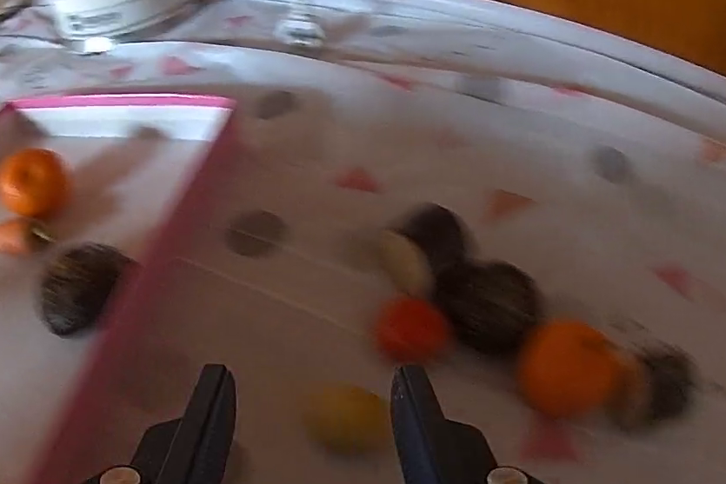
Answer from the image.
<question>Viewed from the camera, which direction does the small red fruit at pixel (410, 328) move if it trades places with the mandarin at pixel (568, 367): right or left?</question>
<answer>right</answer>
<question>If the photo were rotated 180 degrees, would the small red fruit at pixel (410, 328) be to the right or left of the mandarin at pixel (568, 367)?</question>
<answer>right</answer>
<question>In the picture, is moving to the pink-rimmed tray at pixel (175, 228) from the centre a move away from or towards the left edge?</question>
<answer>towards</answer>
